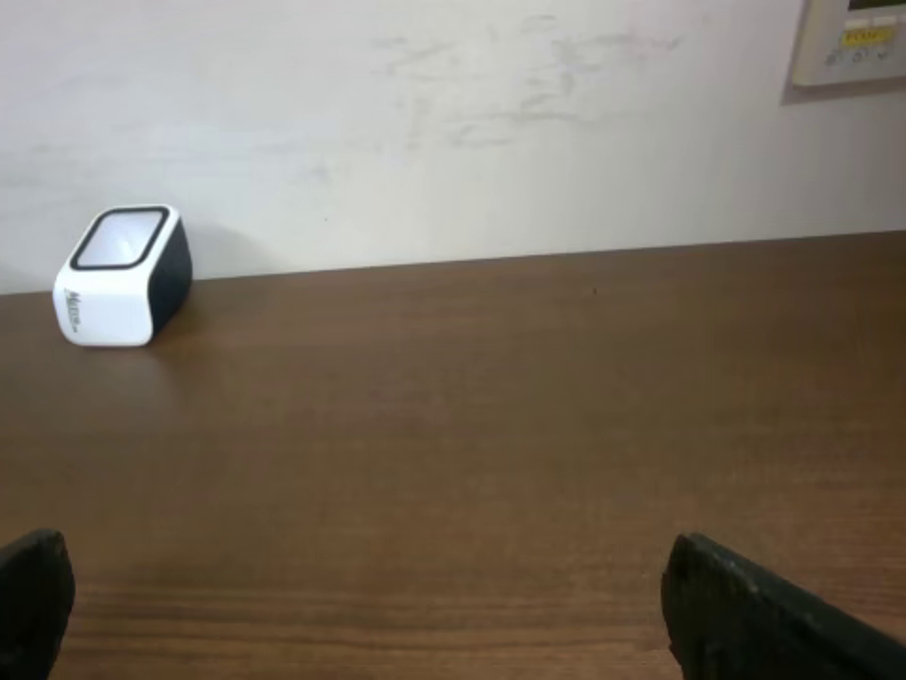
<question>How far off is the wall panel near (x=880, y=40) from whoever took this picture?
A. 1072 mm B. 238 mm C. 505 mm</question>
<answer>C. 505 mm</answer>
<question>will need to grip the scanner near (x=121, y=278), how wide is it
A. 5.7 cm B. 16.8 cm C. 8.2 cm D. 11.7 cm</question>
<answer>D. 11.7 cm</answer>
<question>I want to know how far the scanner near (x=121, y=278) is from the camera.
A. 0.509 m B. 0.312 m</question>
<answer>A. 0.509 m</answer>
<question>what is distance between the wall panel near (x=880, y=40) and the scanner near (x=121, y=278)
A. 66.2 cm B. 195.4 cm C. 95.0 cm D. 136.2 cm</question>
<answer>A. 66.2 cm</answer>
